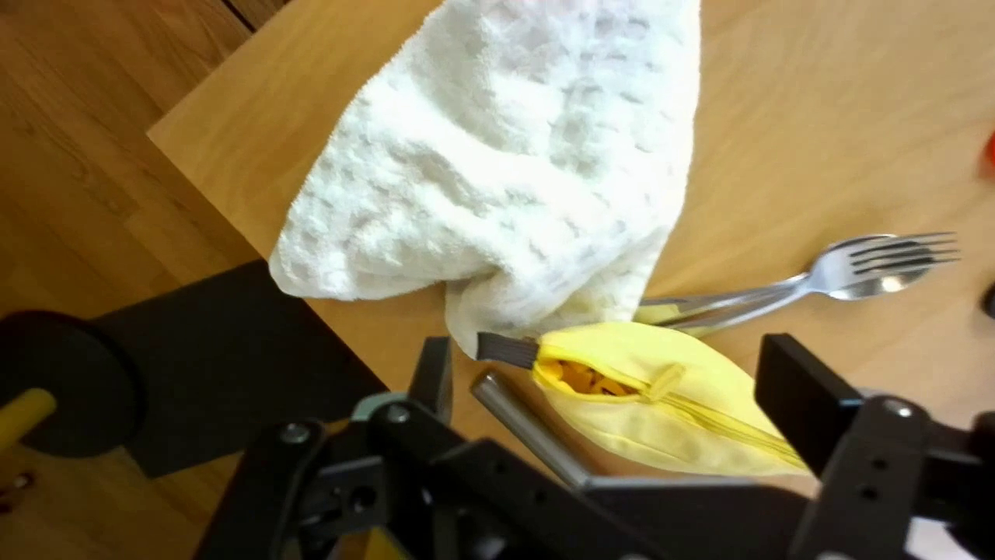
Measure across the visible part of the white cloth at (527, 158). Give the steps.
True span ≈ 18.2 cm
Opposite edges: (354, 99), (679, 210)
Span in the image = √((679 − 354)² + (210 − 99)²) = 343 px
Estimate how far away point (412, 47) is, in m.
0.299
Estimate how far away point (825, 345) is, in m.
0.388
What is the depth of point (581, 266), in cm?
27.5
